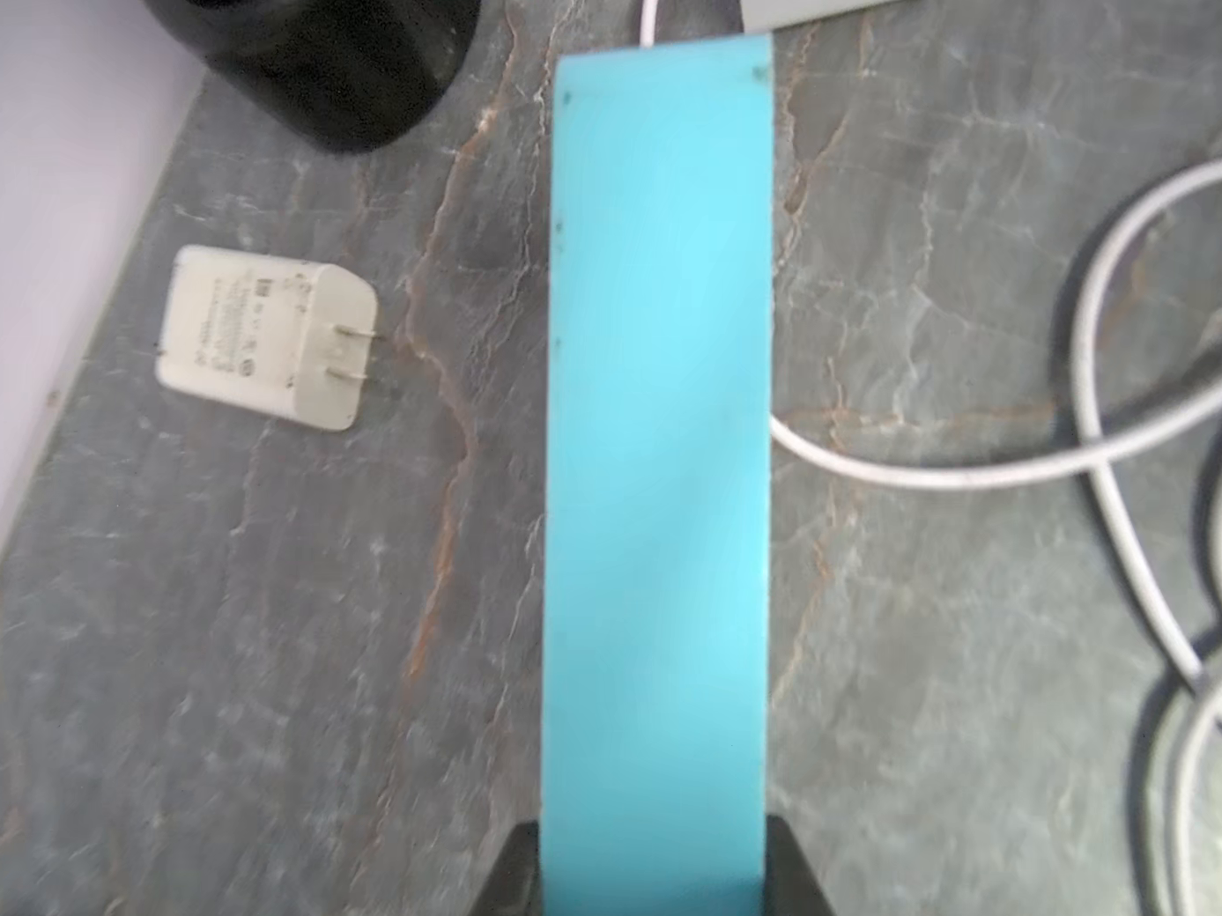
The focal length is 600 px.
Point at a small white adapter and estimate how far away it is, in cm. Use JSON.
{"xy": [268, 333], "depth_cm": 18.2}
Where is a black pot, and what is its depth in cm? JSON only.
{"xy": [351, 65], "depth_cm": 16.5}
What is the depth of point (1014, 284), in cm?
14.4
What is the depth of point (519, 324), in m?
0.184
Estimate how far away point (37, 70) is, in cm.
22.1
